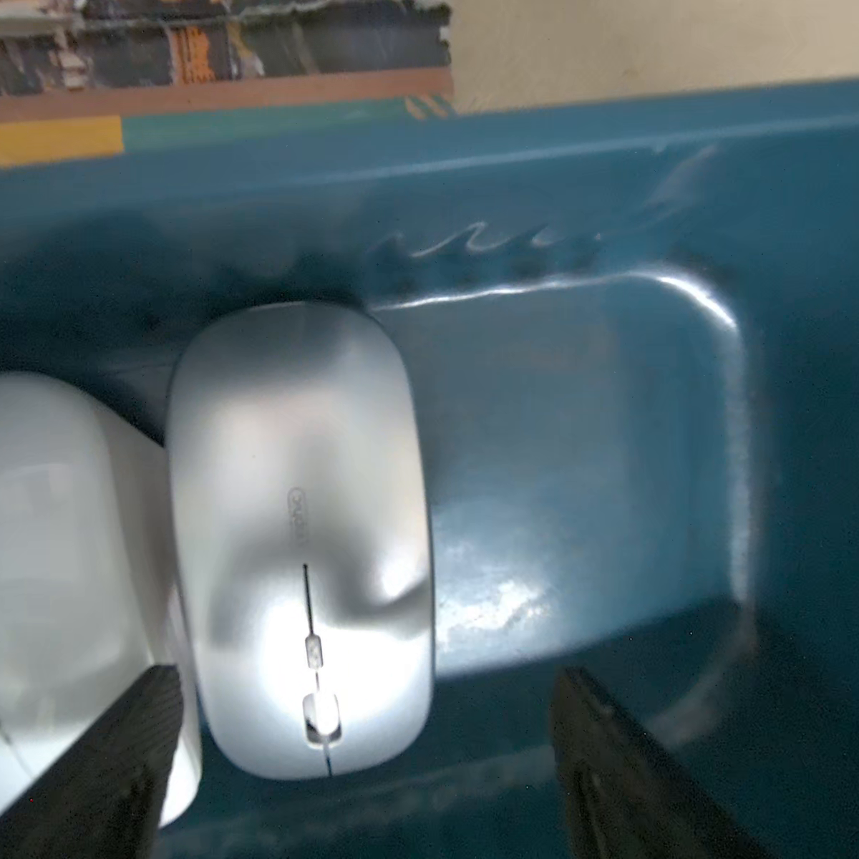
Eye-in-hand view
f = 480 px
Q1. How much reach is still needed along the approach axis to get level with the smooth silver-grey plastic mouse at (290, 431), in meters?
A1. 0.023 m

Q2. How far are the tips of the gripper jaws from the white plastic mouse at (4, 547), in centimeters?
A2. 7.2 cm

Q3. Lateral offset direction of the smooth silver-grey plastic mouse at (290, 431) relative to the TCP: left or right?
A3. left

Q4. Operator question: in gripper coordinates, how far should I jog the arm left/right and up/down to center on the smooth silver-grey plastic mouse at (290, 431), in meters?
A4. left by 0.016 m and up by 0.042 m

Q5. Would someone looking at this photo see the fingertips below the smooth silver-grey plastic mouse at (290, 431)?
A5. yes

